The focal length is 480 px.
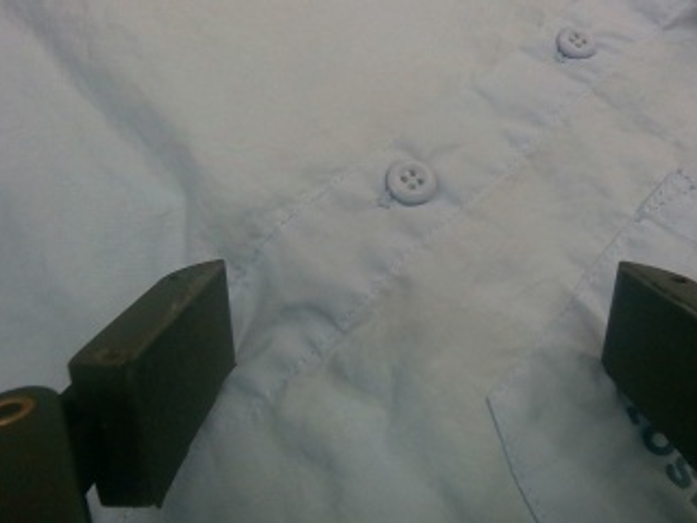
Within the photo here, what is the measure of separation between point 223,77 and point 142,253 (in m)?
0.07

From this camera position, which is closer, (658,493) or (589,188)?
(658,493)

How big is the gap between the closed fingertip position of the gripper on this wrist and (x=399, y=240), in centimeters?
1.2

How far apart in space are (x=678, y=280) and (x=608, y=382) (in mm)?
25

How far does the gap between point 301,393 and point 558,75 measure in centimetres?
13.1

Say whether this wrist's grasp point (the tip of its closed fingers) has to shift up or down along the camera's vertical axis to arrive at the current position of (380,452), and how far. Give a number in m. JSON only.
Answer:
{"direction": "down", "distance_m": 0.030}

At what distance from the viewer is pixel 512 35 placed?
162mm

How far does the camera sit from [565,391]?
9.3cm

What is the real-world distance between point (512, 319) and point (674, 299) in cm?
3.1

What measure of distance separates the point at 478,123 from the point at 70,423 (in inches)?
5.00

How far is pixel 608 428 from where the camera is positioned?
0.09 metres

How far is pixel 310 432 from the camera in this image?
9.2 centimetres

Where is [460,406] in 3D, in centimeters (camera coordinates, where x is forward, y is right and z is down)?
(9.2, 2.2, 2.9)

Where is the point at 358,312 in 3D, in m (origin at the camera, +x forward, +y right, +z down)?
(0.102, 0.002, 0.011)

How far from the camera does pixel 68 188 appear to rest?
5.14 inches

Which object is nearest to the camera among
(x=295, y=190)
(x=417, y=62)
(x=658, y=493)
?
(x=658, y=493)

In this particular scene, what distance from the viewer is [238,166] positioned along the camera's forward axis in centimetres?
12.7

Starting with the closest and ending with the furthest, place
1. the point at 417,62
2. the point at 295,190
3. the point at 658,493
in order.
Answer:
1. the point at 658,493
2. the point at 295,190
3. the point at 417,62

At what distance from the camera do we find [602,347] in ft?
0.32

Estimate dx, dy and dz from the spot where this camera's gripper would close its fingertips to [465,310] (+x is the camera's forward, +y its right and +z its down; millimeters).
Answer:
(-10, 10, 4)

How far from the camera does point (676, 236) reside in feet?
0.37

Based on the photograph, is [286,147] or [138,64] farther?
[138,64]

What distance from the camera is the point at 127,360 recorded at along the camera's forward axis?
0.06 m

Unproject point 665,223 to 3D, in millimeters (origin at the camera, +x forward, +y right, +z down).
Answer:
(115, 80, -10)

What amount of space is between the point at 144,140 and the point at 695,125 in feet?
0.54

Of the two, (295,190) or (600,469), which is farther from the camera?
(295,190)

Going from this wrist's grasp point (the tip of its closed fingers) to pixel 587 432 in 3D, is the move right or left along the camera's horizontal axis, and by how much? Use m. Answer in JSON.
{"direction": "right", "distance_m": 0.031}
